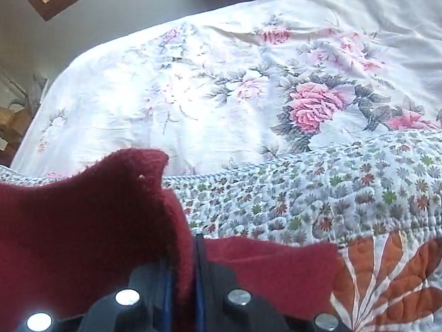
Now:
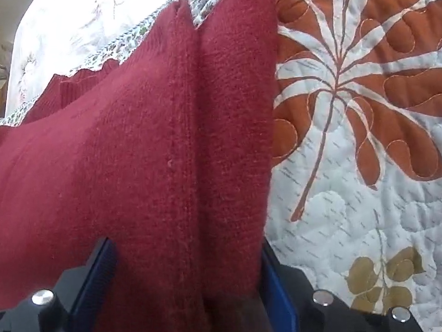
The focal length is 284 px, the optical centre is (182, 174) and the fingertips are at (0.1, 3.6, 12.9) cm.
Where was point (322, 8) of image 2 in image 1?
[360, 291]
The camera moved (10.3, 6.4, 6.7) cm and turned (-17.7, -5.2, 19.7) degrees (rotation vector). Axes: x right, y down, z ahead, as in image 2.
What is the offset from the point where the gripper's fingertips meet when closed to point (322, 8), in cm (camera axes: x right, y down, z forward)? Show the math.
In image 1: (360, 291)
Lens distortion: too large to triangulate
Estimated depth ≈ 11.1 cm
Right of the camera ≈ 7.0 cm
Down from the camera ≈ -8.3 cm
From the fingertips = (right, down, depth) - fingertips = (7.0, -8.3, 11.1) - (0.1, 3.6, 12.9) = (6.9, -11.9, -1.8) cm
Between the fingers? no
